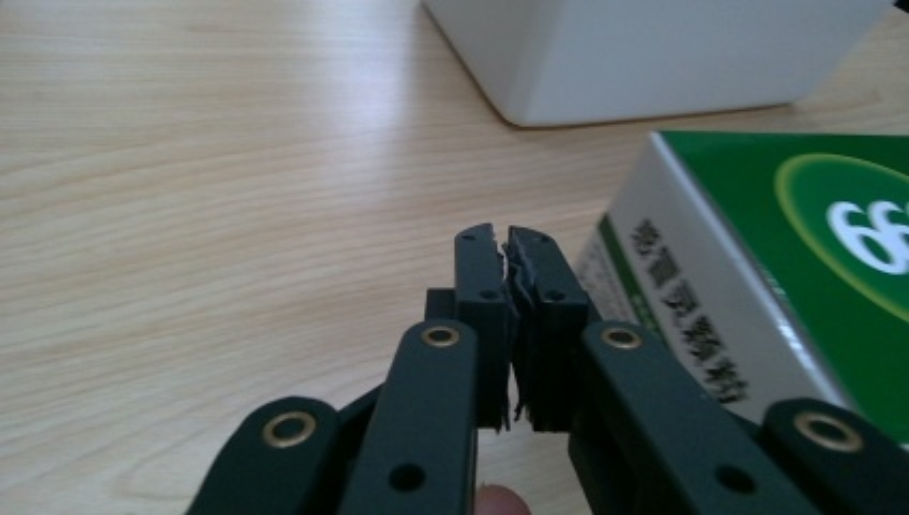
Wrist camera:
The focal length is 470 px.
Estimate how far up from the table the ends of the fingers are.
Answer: Roughly 45 mm
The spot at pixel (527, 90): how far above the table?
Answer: Roughly 27 mm
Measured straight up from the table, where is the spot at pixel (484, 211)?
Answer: Roughly 0 mm
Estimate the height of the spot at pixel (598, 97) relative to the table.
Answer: Roughly 23 mm
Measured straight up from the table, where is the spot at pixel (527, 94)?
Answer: Roughly 26 mm
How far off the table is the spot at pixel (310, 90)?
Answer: Roughly 0 mm
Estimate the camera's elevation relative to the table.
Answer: Roughly 135 mm
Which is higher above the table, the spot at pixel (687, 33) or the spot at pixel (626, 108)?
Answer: The spot at pixel (687, 33)
